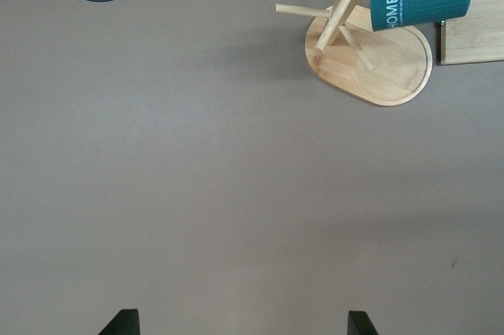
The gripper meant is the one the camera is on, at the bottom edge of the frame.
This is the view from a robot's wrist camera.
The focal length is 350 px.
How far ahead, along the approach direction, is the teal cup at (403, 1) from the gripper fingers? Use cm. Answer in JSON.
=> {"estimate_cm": 22.5}
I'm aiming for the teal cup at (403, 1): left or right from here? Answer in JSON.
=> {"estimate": "right"}
